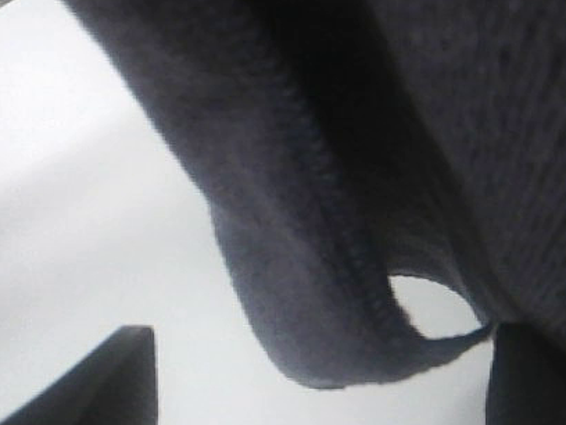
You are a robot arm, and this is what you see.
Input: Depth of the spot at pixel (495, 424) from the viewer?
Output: About 11.6 cm.
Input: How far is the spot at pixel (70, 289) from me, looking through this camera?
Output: 31.0 cm or so.
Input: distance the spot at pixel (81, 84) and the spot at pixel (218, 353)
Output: roughly 21.8 cm
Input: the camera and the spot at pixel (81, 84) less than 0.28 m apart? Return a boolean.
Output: false
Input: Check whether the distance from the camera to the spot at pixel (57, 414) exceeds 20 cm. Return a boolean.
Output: false
